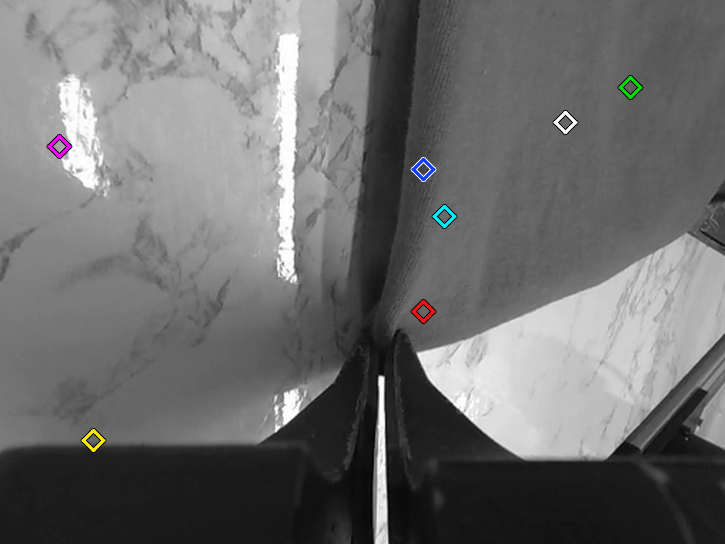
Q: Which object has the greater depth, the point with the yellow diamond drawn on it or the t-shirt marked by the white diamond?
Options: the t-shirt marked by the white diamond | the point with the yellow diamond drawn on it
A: the t-shirt marked by the white diamond
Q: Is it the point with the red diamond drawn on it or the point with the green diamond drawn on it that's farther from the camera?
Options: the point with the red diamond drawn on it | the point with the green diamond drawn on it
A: the point with the green diamond drawn on it
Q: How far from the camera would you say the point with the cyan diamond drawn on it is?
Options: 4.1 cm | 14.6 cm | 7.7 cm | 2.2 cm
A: 14.6 cm
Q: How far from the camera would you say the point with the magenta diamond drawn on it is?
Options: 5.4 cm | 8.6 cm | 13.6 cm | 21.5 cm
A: 8.6 cm
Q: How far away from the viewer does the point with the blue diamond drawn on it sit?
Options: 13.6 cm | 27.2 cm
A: 13.6 cm
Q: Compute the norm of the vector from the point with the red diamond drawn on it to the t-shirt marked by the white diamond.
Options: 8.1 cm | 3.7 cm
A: 8.1 cm
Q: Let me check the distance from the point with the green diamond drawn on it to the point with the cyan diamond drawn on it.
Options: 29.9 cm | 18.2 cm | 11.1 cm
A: 11.1 cm
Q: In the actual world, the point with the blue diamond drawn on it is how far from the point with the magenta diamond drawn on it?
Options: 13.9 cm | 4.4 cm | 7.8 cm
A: 7.8 cm
